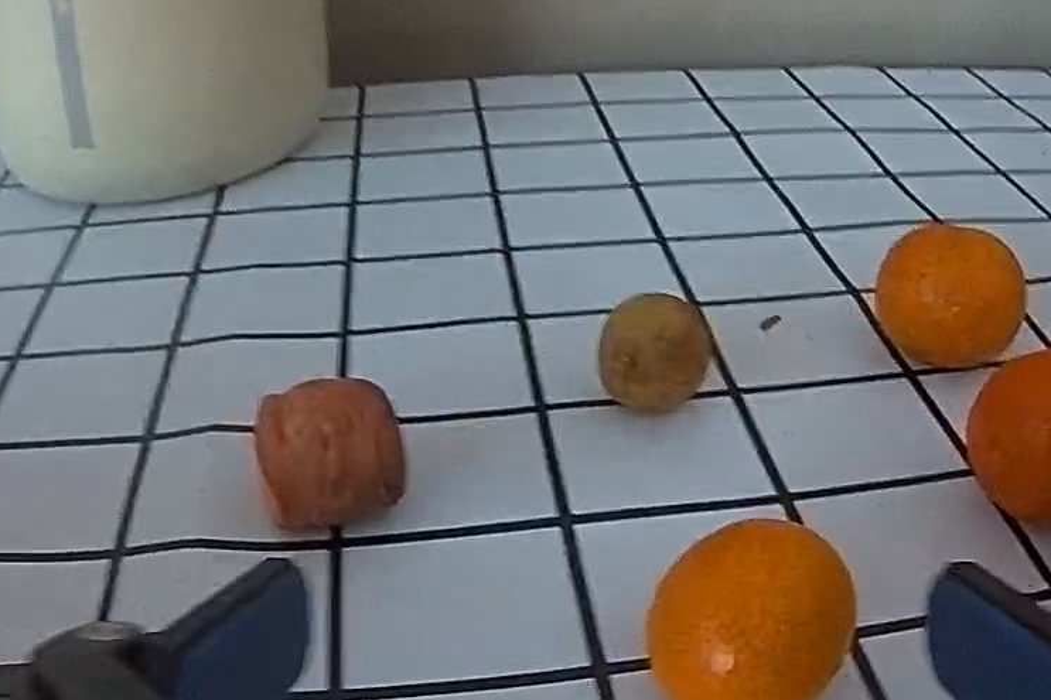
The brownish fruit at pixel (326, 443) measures 3 cm across.
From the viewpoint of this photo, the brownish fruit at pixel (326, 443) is 20 cm away.
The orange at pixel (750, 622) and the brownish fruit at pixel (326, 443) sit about 9 cm from each other.
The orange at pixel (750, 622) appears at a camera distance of 16 cm.
